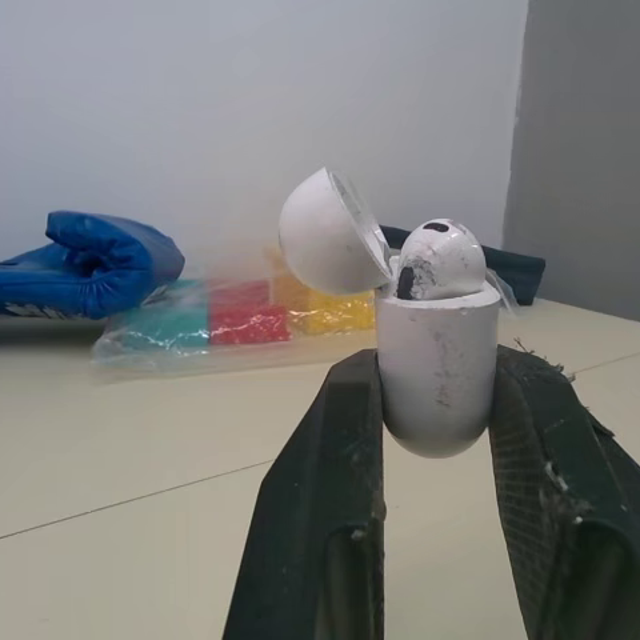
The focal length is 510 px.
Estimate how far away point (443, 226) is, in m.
0.084
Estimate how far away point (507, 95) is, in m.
0.910
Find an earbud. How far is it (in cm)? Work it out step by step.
Location: (440, 263)
Opposite edges: (400, 259), (484, 259)
Span in pixels = 484 - 400 = 84 px
Physical span: about 1.4 cm
Distance from the camera = focal length * physical span / span in pixels = 510 * 1.4 / 84 = 8.5 cm
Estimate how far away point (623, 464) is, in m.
0.064
